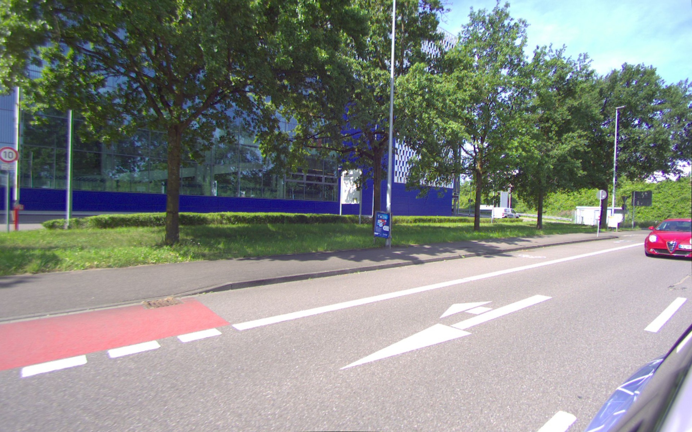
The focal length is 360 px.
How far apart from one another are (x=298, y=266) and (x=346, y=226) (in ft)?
47.3

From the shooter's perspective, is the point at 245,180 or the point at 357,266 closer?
the point at 357,266

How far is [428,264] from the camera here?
404 inches

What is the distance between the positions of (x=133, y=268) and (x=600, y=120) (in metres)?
37.7

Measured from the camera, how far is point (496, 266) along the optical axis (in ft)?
32.5

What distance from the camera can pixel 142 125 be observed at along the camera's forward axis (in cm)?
1245

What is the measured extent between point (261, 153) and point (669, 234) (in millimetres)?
17805

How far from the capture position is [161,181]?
1770 inches

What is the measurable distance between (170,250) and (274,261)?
3.80m

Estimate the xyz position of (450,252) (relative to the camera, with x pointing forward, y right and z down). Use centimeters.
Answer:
(1208, 368, 134)

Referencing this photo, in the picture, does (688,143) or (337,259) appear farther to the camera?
(688,143)

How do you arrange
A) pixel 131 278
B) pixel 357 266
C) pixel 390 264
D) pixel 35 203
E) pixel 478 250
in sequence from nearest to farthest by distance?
pixel 131 278, pixel 357 266, pixel 390 264, pixel 478 250, pixel 35 203

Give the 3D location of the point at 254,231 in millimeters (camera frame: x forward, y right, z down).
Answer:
(17760, -4283, 934)

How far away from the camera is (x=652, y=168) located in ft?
110

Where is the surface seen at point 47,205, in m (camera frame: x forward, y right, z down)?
(26.19, -21.56, -0.46)

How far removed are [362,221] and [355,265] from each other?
59.7ft

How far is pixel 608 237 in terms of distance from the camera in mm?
22611

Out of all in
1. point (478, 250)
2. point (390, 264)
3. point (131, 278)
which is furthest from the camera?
point (478, 250)

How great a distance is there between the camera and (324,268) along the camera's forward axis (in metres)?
8.61

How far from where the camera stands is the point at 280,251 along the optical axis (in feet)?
34.8

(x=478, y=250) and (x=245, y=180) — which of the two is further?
(x=245, y=180)

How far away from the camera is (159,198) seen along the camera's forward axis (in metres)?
31.1

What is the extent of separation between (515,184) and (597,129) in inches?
319
